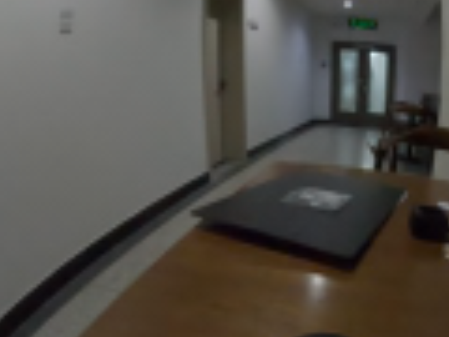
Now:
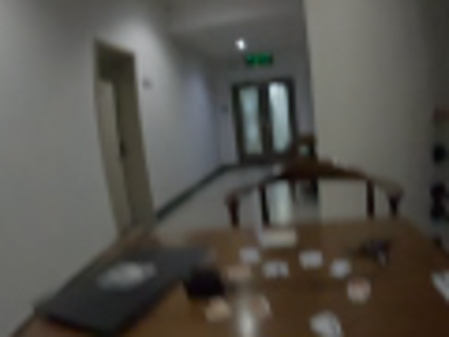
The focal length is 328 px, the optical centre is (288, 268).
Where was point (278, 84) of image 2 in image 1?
[380, 50]
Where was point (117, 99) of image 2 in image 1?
[221, 36]
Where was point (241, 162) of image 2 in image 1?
[333, 119]
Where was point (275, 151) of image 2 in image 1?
[369, 114]
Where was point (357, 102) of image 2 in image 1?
out of view
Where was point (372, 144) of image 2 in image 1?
out of view
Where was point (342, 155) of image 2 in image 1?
out of view
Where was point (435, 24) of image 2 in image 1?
out of view
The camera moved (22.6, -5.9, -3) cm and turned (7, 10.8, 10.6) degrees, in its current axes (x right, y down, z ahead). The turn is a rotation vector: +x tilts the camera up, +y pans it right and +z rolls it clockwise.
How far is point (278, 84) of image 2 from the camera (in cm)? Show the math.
In image 1: (380, 50)
Lens distortion: too large to triangulate
Depth by eye ≈ 626.2 cm
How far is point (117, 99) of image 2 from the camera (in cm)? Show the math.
In image 1: (221, 36)
Lens distortion: too large to triangulate
Depth by eye ≈ 304.2 cm
